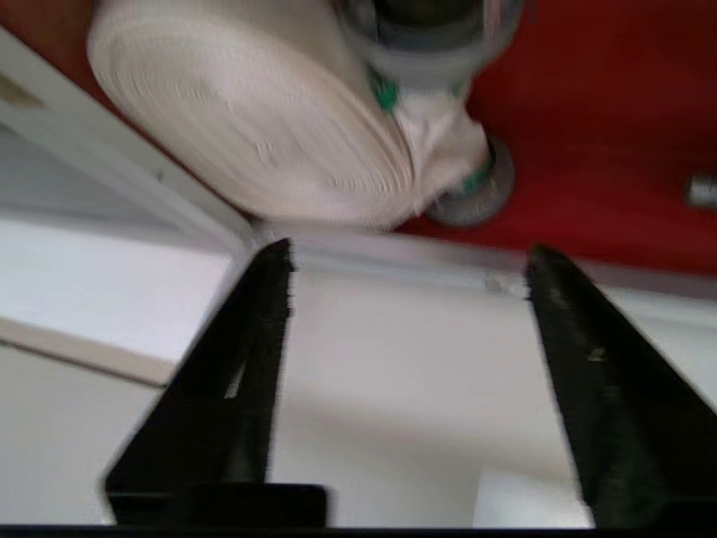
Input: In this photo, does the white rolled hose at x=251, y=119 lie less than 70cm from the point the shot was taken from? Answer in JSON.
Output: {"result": true}
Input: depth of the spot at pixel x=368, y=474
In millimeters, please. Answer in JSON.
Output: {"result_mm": 477}
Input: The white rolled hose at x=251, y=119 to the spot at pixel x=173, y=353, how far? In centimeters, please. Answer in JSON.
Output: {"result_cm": 35.8}
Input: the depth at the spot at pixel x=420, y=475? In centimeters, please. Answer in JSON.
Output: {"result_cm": 46.3}
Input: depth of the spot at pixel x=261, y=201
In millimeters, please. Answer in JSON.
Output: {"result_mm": 468}
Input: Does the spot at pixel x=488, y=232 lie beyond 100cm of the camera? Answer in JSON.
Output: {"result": false}
